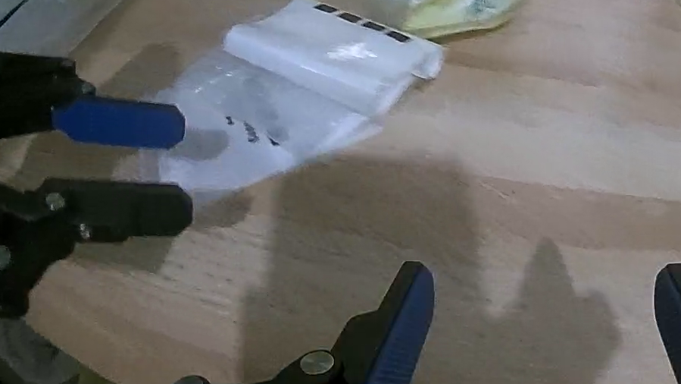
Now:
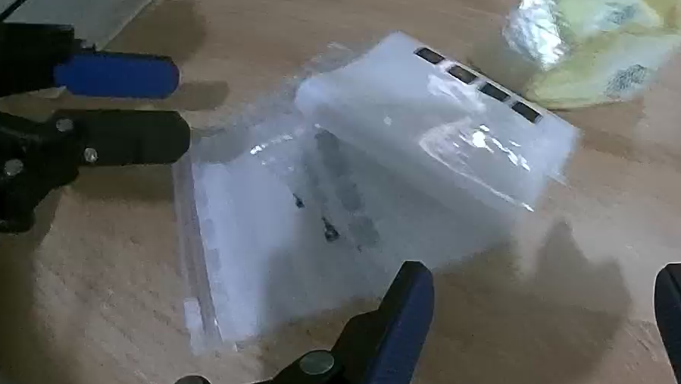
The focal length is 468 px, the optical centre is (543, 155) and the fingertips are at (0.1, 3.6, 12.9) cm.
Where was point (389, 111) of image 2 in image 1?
[292, 41]
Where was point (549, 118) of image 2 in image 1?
[417, 40]
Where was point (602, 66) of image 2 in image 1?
out of view
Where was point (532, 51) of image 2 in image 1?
out of view
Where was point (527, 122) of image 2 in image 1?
[398, 42]
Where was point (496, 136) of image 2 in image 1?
[371, 50]
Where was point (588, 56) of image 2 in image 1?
out of view
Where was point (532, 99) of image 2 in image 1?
[406, 29]
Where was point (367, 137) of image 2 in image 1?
[275, 61]
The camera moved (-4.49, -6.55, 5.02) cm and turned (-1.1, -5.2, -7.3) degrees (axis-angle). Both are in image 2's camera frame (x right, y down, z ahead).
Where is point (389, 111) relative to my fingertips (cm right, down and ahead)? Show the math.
In image 1: (292, 41)
Lens distortion: too large to triangulate
Estimated depth ≈ 18.8 cm
Right of the camera ≈ -6.5 cm
Down from the camera ≈ -1.9 cm
From the fingertips = (right, down, depth) - fingertips = (-6.5, -1.9, 18.8) - (0.1, 3.6, 12.9) = (-6.6, -5.5, 5.9) cm
Between the fingers? no
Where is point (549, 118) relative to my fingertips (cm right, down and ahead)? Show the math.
In image 1: (417, 40)
Lens distortion: too large to triangulate
Estimated depth ≈ 22.7 cm
Right of the camera = (x - centre x) · depth / focal length = (549 - 543) · 22.7 / 468 = 0.3 cm
Down from the camera = (y - centre y) · depth / focal length = (118 - 155) · 22.7 / 468 = -1.8 cm
From the fingertips = (right, down, depth) - fingertips = (0.3, -1.8, 22.7) - (0.1, 3.6, 12.9) = (0.2, -5.4, 9.8) cm
Between the fingers? no
